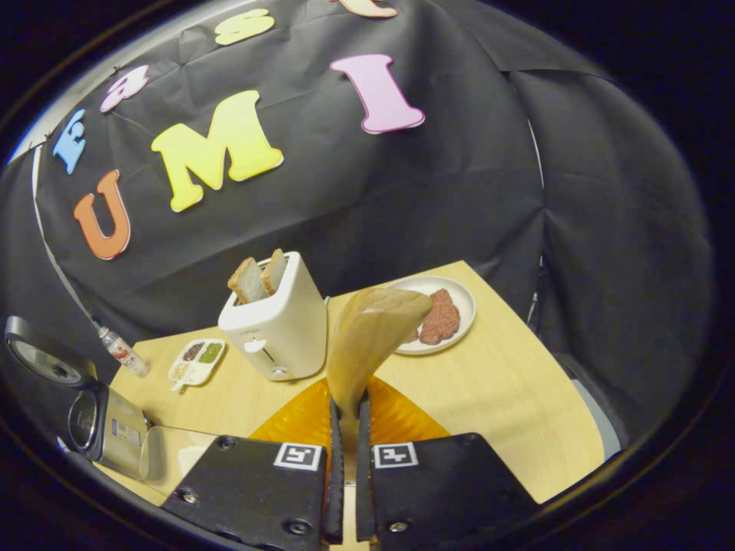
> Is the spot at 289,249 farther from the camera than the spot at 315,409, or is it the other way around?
The farther one is the spot at 289,249.
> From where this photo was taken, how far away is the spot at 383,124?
It's roughly 20.1 inches from the lens.
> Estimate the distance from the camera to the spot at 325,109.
Roughly 18.8 inches.
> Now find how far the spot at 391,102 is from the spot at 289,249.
Approximately 20.8 inches.
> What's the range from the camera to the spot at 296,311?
Estimated at 13.5 inches.
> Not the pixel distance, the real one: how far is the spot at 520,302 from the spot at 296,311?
Just about 32.6 inches.
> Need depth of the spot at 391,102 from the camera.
About 19.0 inches from the camera.
